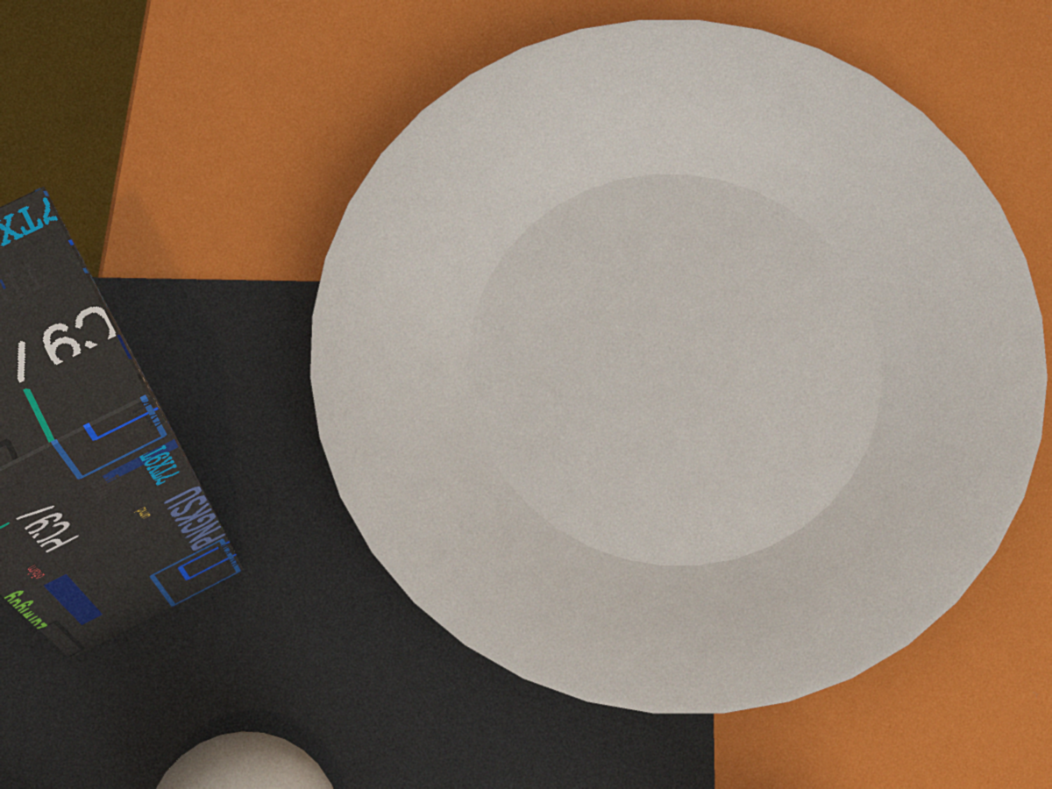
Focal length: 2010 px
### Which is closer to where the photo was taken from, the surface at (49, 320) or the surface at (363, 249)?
The surface at (49, 320).

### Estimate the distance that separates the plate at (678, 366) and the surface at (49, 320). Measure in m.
Just about 0.274 m.

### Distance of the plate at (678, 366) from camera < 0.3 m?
No

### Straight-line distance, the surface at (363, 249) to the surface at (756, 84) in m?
That's roughly 0.163 m.

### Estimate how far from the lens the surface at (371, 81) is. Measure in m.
That's 0.783 m.

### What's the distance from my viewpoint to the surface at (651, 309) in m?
Its depth is about 0.749 m.

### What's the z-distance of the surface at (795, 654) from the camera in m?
Roughly 0.694 m from the viewpoint.

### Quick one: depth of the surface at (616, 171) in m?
Close to 0.765 m.

